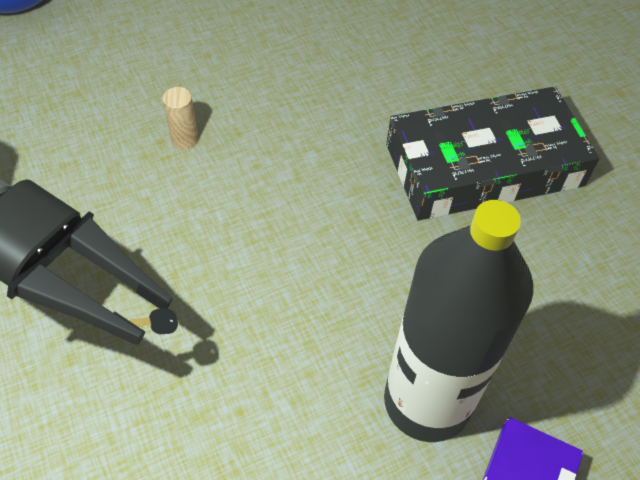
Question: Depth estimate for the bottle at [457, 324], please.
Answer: approximately 21.2 in

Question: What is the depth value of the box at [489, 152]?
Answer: approximately 34.2 in

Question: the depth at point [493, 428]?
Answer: approximately 29.2 in

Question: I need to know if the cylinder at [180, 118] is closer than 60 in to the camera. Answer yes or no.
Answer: yes

